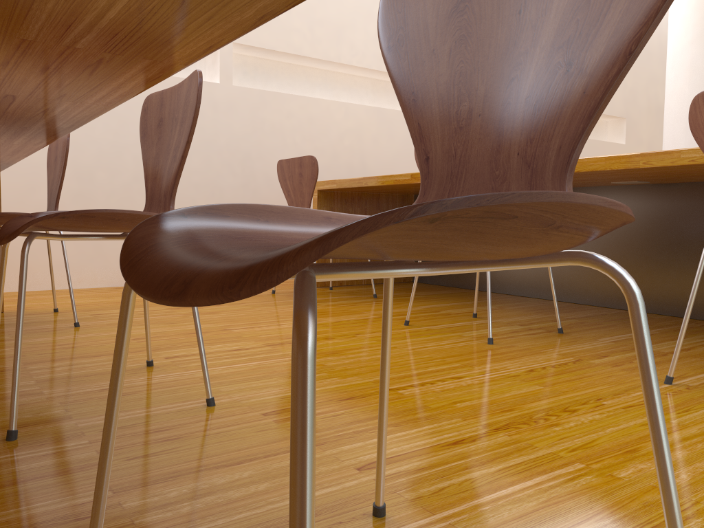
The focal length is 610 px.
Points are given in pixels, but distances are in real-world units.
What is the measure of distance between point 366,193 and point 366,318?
141 cm

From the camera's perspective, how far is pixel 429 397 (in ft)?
4.35

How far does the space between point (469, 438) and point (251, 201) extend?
300 cm

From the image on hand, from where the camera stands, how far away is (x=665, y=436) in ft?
1.50

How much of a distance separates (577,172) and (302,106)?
2352 mm

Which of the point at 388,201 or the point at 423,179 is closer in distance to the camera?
the point at 423,179

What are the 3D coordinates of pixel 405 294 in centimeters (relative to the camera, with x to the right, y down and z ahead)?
(28, 16, 323)

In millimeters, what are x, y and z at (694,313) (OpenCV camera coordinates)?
(1398, 201, 2488)

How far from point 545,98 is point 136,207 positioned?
325 centimetres

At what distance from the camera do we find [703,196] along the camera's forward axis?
2447 millimetres

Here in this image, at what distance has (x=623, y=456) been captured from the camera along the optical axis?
3.30 ft

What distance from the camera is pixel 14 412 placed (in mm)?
1047

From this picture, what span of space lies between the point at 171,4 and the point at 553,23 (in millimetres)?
327

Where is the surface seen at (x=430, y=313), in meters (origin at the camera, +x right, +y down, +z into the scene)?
(0.33, 0.21, 2.55)

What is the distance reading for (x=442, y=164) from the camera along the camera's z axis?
0.62 metres

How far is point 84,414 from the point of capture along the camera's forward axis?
3.88 ft

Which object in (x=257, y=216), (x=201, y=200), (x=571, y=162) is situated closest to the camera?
(x=571, y=162)

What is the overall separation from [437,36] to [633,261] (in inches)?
92.8

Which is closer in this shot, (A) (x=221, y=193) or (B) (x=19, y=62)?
(B) (x=19, y=62)

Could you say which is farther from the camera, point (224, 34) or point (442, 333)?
point (442, 333)

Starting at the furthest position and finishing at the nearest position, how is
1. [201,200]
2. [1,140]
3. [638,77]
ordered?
[638,77]
[201,200]
[1,140]

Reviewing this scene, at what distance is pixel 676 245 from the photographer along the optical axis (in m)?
2.54

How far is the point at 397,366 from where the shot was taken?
1.61 m
